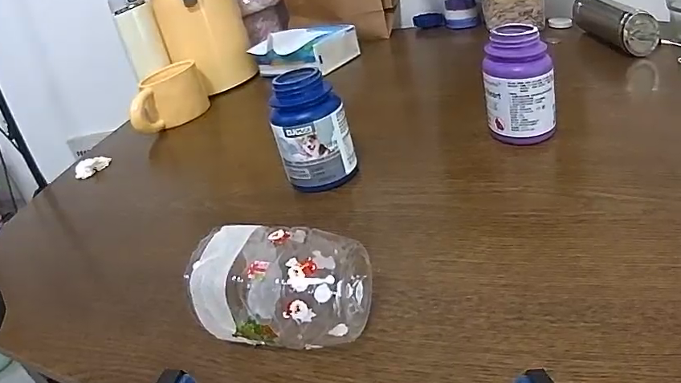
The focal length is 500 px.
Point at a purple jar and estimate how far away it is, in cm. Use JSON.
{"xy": [515, 56], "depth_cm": 37.0}
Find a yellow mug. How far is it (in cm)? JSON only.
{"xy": [172, 95], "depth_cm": 65.1}
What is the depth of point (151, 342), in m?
0.317
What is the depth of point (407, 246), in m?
0.340
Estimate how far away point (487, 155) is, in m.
0.413
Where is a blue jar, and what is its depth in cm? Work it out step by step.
Position in the image: (306, 114)
Edges: (276, 139), (346, 120)
Apparent size = sqrt((346 - 276)^2 + (139 - 120)^2) = 73 px
True size ≈ 6.0 cm
Depth = focal length * true size / apparent size = 500 * 6.0 / 73 = 41.1 cm
